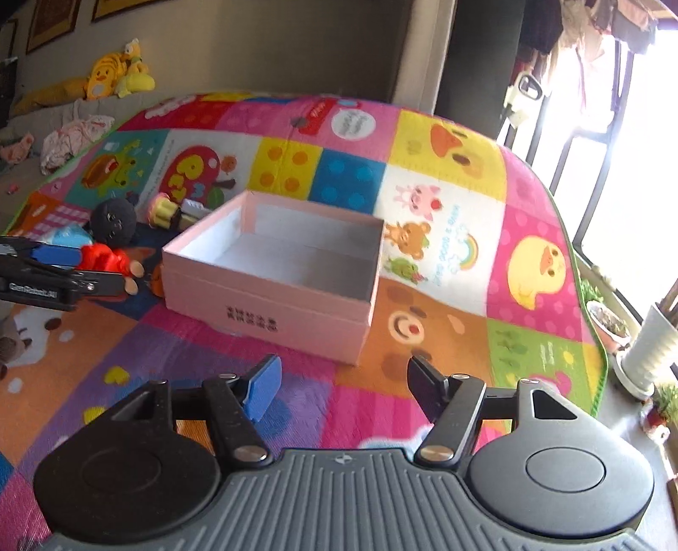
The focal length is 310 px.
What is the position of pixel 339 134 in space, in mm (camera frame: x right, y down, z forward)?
(-4, -236, 459)

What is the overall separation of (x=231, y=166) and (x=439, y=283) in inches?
14.61

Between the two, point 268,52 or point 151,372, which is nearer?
point 151,372

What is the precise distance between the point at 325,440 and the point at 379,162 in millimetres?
391

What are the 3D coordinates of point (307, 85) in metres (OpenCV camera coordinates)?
(-0.145, -0.821, 1.112)

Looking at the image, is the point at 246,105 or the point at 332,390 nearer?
the point at 332,390

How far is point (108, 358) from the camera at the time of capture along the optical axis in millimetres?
218

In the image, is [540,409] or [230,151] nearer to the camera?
[540,409]

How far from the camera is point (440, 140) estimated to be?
47.1 cm

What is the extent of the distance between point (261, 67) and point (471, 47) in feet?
2.768

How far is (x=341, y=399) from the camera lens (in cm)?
24.5

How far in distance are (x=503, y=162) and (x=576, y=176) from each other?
2662mm

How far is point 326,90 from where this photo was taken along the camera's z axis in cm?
111.8

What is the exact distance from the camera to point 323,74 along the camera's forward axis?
1.083 m

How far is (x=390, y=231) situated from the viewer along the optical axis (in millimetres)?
458

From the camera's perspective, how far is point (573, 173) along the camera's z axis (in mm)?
2242

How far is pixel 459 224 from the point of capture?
0.448 metres
